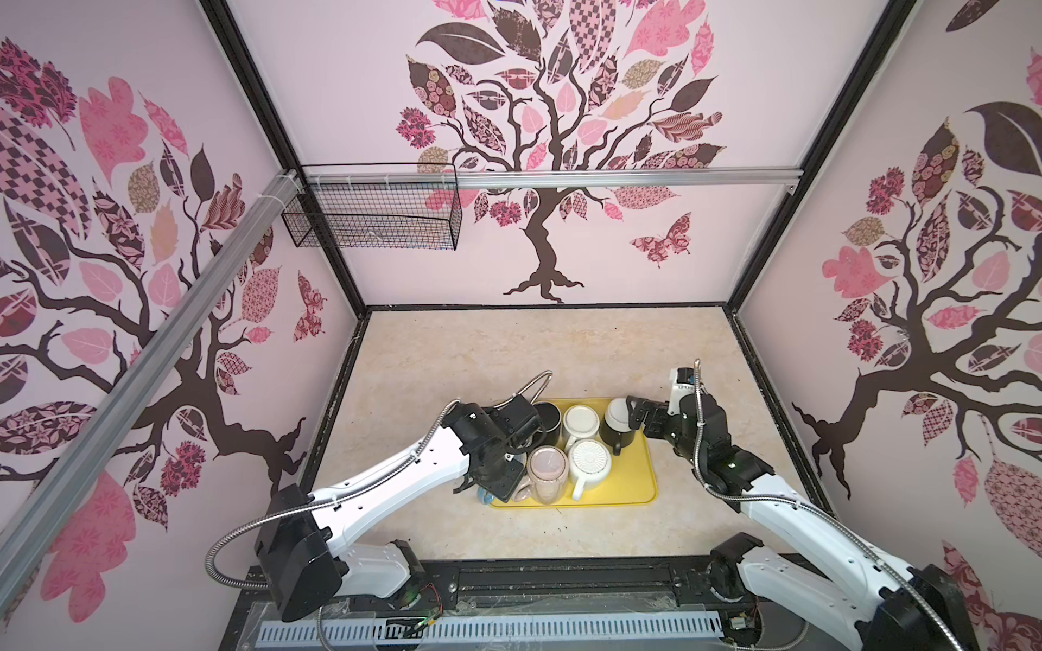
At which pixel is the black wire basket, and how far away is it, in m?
(334, 204), 0.966 m
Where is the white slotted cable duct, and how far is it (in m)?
(667, 622), 0.719 m
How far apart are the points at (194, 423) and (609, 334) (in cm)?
96.1
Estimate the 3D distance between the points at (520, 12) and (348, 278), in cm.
79.2
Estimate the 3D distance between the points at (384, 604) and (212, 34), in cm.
104.1
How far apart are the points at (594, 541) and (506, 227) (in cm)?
79.6
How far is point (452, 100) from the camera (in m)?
0.825
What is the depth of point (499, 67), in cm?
78.5
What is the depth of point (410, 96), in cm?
81.5
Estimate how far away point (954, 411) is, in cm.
63.5
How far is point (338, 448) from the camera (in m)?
0.937
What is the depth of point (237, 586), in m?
0.444
